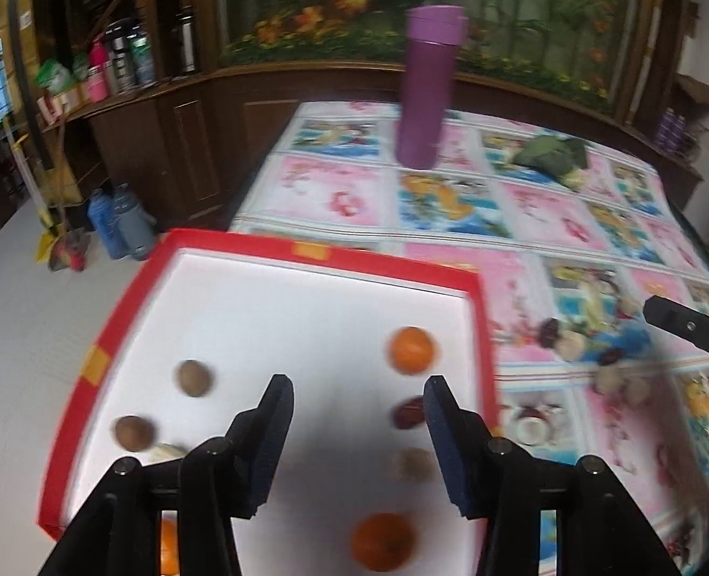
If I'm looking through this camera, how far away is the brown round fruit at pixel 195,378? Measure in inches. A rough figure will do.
7 inches.
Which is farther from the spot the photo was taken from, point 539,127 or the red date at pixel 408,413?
Point 539,127.
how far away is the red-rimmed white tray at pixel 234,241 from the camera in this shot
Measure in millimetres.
255 millimetres.
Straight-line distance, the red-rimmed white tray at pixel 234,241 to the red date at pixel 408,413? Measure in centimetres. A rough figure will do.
19 centimetres.
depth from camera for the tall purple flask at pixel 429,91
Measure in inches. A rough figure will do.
13 inches.
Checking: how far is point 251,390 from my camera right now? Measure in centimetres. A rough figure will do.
19 centimetres.
